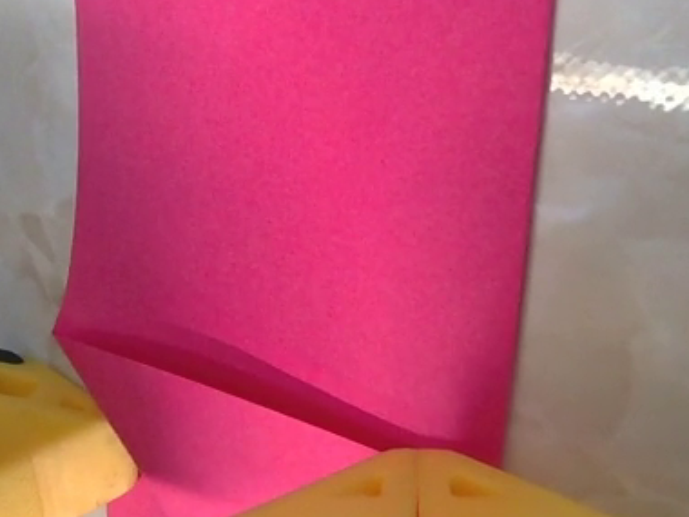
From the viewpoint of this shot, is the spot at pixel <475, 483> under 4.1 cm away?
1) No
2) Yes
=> 1
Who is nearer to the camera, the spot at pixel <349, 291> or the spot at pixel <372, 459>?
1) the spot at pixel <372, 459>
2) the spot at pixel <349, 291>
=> 1
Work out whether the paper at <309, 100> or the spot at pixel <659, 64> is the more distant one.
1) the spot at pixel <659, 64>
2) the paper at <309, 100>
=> 2
